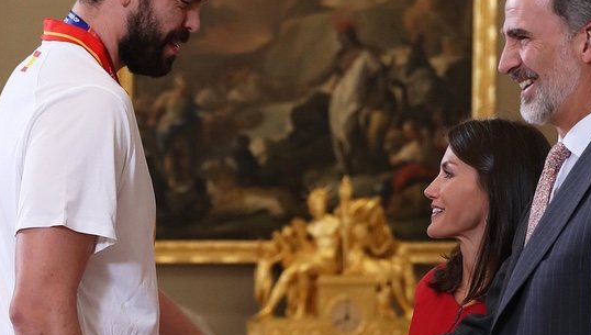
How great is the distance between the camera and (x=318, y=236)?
8139mm

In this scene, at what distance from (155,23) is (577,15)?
113 centimetres

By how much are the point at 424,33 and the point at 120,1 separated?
6366 millimetres

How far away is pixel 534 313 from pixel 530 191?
983mm

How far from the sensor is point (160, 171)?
857 centimetres

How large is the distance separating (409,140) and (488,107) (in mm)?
693

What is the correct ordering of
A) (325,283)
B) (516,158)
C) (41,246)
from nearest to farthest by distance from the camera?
(41,246) < (516,158) < (325,283)

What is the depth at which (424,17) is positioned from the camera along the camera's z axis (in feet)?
29.1

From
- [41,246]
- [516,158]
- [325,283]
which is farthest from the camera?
[325,283]

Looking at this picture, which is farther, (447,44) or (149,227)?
(447,44)

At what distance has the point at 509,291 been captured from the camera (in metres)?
2.92

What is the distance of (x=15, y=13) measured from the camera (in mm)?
8483

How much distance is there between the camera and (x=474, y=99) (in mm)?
8900

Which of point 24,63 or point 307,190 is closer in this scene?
point 24,63

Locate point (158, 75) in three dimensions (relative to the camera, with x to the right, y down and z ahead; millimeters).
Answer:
(-349, -235, 2833)

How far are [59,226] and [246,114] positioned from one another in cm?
633

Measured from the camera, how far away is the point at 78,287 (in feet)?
8.16

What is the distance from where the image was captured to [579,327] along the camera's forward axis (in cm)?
270

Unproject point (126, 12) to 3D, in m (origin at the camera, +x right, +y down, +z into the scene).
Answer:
(-0.41, -0.38, 2.72)

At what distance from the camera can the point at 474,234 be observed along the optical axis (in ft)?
12.7

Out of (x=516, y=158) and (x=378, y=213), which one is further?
(x=378, y=213)

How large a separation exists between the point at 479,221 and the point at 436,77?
5.14 meters

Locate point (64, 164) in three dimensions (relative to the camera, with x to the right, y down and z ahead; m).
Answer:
(-0.49, -0.01, 2.37)
